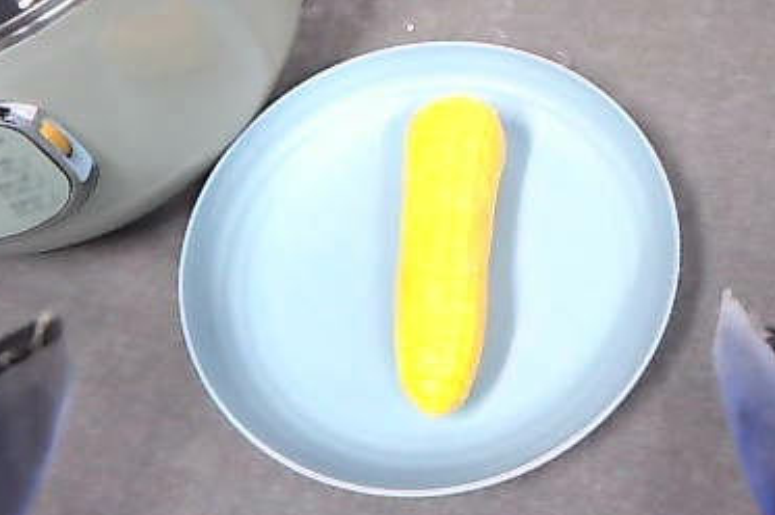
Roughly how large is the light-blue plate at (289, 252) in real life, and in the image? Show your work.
Actual size ≈ 19.7 cm
Edges: (181, 269), (678, 269)
Size in the image = 678 − 181 = 497 px
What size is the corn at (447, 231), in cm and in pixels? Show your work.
Actual size ≈ 12.8 cm
Edges: (433, 414), (459, 97)
Size in the image = √((459 − 433)² + (414 − 97)²) = 318 px
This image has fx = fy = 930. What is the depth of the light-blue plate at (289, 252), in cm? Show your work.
Depth = focal length × actual size ÷ size in the image = 930 × 19.7 ÷ 497 = 36.9 cm
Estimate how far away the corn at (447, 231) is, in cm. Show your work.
Depth = focal length × actual size ÷ size in the image = 930 × 12.8 ÷ 318 = 37.4 cm
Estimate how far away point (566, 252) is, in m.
0.378
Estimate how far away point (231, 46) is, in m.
0.389
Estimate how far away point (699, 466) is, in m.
0.327
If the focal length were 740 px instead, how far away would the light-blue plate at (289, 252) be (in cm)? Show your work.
Depth = focal length × actual size ÷ size in the image = 740 × 19.7 ÷ 497 = 29.3 cm
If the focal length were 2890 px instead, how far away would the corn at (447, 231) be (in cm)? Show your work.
Depth = focal length × actual size ÷ size in the image = 2890 × 12.8 ÷ 318 = 116.3 cm
